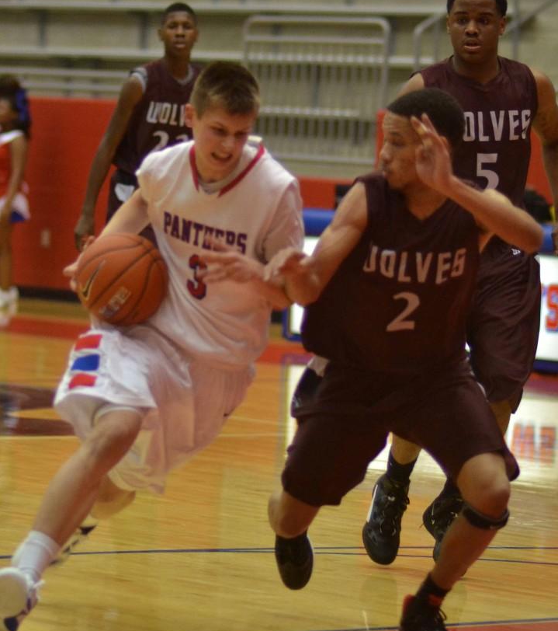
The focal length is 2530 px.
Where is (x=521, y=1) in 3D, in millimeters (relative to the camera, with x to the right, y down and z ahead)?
(2298, -2963, 23885)

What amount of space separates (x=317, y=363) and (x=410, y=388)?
0.38 meters

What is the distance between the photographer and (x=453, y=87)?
885 cm

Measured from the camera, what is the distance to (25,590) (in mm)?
5870

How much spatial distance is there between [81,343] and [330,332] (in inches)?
27.4

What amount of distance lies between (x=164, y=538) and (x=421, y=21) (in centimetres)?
1667

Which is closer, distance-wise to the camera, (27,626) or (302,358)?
(27,626)

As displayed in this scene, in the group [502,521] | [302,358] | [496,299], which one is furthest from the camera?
[302,358]

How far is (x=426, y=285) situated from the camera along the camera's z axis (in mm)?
6818

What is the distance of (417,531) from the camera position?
31.3 ft

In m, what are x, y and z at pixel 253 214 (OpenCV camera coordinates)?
(-0.07, -0.28, 7.02)

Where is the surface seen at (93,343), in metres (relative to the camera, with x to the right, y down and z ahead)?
(-0.50, 0.08, 6.77)

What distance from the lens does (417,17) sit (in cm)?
2468

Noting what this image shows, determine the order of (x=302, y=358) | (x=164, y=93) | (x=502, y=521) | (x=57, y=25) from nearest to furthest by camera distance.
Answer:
(x=502, y=521), (x=164, y=93), (x=302, y=358), (x=57, y=25)

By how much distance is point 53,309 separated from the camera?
78.9 ft

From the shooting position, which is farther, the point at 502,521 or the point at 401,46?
the point at 401,46

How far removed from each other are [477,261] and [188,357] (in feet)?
2.82

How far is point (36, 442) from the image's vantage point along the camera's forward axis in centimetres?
1174

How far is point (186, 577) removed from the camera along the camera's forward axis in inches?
302

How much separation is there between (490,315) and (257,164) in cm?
165

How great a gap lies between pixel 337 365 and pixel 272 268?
0.68 metres

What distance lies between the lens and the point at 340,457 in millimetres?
6896

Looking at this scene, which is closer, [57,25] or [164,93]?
[164,93]
